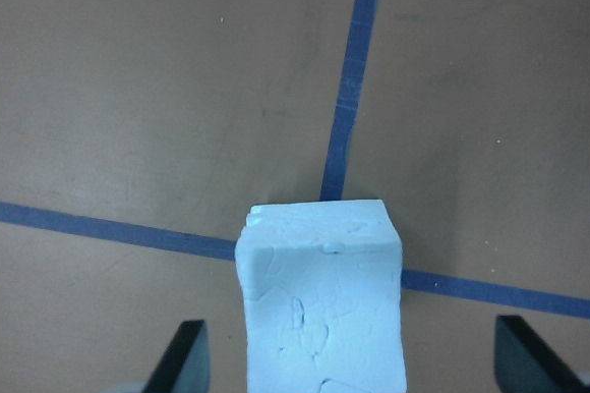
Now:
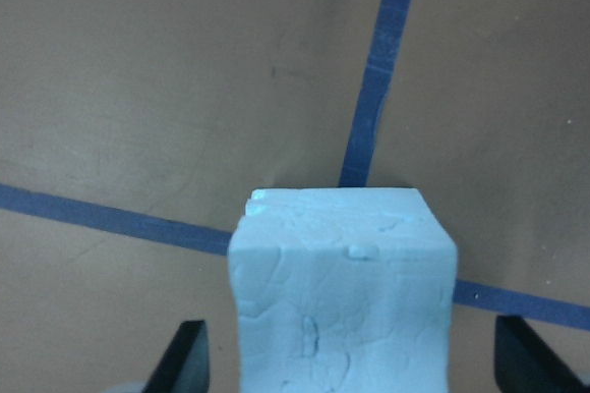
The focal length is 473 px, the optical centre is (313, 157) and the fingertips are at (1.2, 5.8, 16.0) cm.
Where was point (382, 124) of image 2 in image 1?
[352, 150]
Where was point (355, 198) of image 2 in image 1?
[331, 208]
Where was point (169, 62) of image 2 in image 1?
[181, 108]
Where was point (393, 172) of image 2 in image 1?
[362, 187]
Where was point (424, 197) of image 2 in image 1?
[386, 205]
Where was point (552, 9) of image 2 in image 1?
[478, 55]
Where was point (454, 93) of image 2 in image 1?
[406, 123]
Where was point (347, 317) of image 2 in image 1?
[324, 297]
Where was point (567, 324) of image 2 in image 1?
[511, 304]
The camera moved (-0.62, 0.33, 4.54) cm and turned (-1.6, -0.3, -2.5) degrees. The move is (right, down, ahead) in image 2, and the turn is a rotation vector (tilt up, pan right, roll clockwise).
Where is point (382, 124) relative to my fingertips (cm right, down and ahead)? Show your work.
Same point in image 1: (352, 150)
Lens distortion: small
Without the rotation = (352, 150) rotated by (1.6, 0.3, 2.5) degrees = (355, 139)
Shift in x = 355 - 382 = -27 px
Pixels from centre = 355 - 313 = 42 px
Depth = (focal length · move right - pixels from centre · move ahead) / shift = (473 · (-0.62) - 42 · 4.54) / (-27) = (-293.26 - 190.68) / (-27) = -483.94 / (-27) = 17.9 cm
Right of the camera = (x - centre x) · depth / focal length = (382 - 313) · 17.9 / 473 = 2.6 cm
Down from the camera = (y - centre y) · depth / focal length = (124 - 157) · 17.9 / 473 = -1.2 cm
From the fingertips = (right, down, depth) - fingertips = (2.6, -1.2, 17.9) - (1.2, 5.8, 16.0) = (1.4, -7.0, 1.9) cm
Between the fingers? no
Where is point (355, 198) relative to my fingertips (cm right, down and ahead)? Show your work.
Same point in image 1: (331, 208)
Lens distortion: small
Without the rotation = (331, 208) rotated by (1.6, 0.3, 2.5) degrees = (331, 195)
Shift in x = 331 - 355 = -24 px
Pixels from centre = 331 - 313 = 18 px
Depth = (focal length · move right - pixels from centre · move ahead) / shift = (473 · (-0.62) - 18 · 4.54) / (-24) = (-293.26 - 81.72) / (-24) = -374.98 / (-24) = 15.6 cm
Right of the camera = (x - centre x) · depth / focal length = (355 - 313) · 15.6 / 473 = 1.4 cm
Down from the camera = (y - centre y) · depth / focal length = (198 - 157) · 15.6 / 473 = 1.4 cm
From the fingertips = (right, down, depth) - fingertips = (1.4, 1.4, 15.6) - (1.2, 5.8, 16.0) = (0.2, -4.4, -0.4) cm
Between the fingers? no
